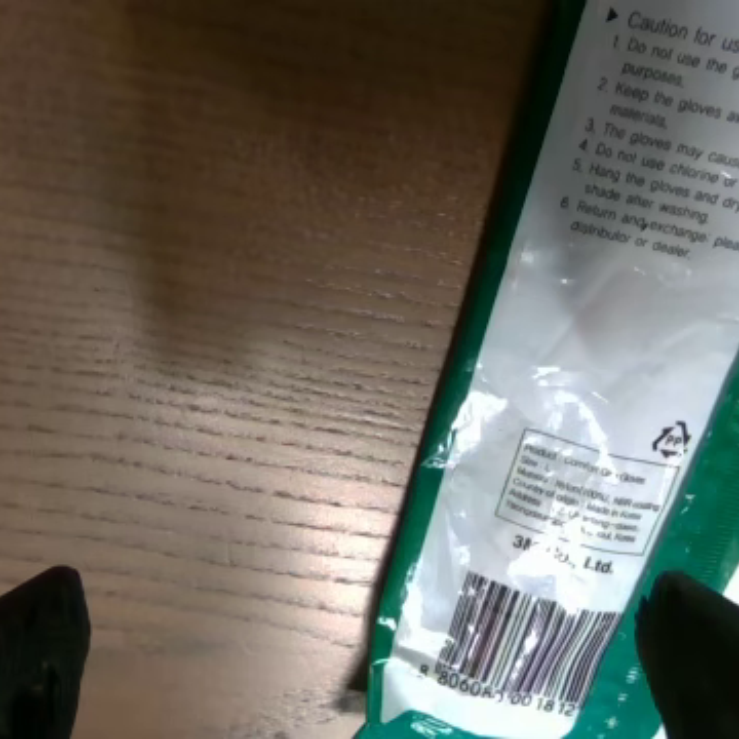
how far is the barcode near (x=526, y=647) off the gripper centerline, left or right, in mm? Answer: Right by 39 millimetres
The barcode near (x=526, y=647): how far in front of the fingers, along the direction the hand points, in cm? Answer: 3.8 centimetres
